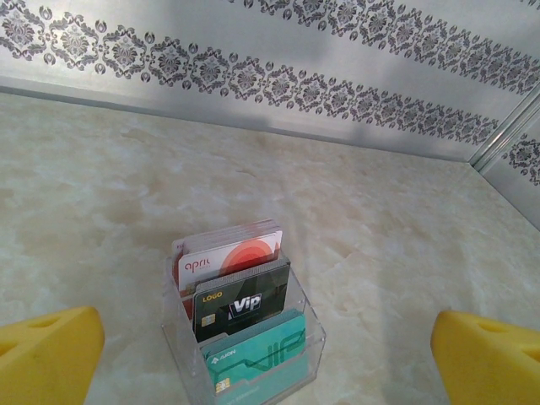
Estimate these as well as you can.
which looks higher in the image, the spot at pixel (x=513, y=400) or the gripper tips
the gripper tips
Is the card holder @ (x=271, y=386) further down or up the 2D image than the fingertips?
down
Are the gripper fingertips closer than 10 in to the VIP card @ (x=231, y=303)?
yes
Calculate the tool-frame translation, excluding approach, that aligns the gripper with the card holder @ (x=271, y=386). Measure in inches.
0.1 in to the right, 6.4 in down
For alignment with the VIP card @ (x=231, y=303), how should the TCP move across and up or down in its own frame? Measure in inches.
1.0 in to the left, 4.2 in down
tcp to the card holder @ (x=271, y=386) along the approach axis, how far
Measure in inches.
~3.8 in
